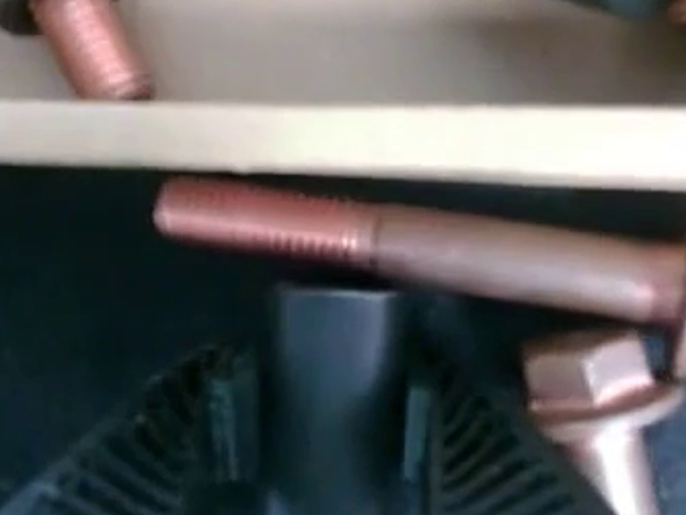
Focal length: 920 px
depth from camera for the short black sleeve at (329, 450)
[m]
0.11 m
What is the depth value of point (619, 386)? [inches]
4 in
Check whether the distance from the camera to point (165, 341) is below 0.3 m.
yes
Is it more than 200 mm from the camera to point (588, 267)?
no
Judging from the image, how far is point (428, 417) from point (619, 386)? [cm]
2 cm
